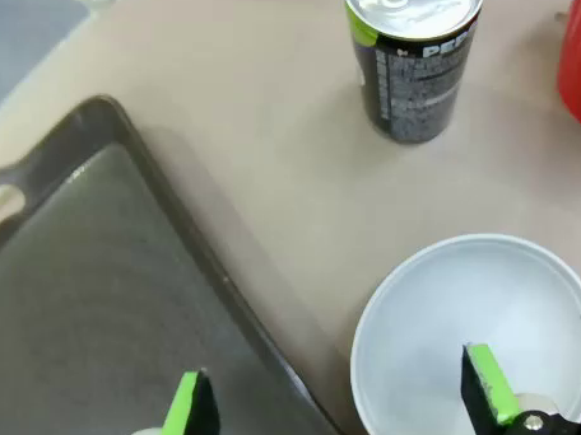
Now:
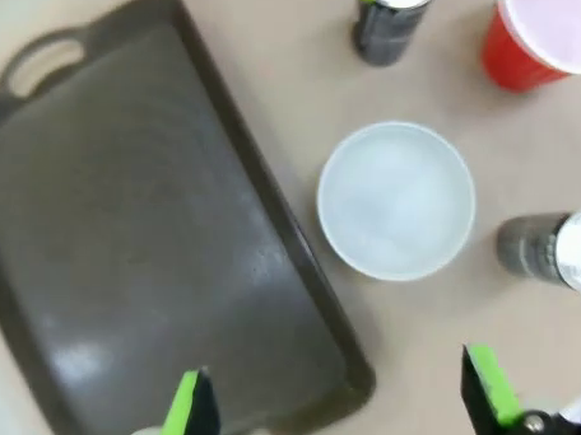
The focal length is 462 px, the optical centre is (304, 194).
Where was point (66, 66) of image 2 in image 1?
[10, 220]
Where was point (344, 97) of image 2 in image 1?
[374, 202]
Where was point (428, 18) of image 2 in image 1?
[475, 50]
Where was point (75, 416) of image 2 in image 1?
out of view
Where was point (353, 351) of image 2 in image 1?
out of view
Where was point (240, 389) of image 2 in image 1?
out of view
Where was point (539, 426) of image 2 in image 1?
on the gripper
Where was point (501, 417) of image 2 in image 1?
on the gripper
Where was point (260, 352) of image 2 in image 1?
out of view
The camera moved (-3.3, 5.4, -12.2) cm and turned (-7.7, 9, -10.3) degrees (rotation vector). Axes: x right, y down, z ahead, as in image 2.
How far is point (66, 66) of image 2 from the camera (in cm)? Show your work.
Match in image 1: (10, 220)
Lens distortion: too large to triangulate
Estimated depth ≈ 35.4 cm
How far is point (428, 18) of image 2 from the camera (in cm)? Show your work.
Match in image 1: (475, 50)
Lens distortion: too large to triangulate
Estimated depth ≈ 38.2 cm
